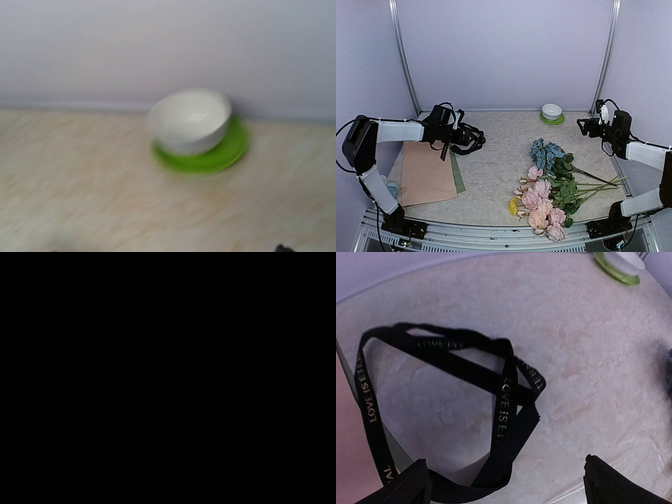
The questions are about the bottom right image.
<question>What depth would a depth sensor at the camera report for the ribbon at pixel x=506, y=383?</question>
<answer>21.1 cm</answer>
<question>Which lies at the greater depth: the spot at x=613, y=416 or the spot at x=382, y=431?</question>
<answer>The spot at x=613, y=416</answer>
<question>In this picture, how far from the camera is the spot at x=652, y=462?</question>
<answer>20.3 cm</answer>
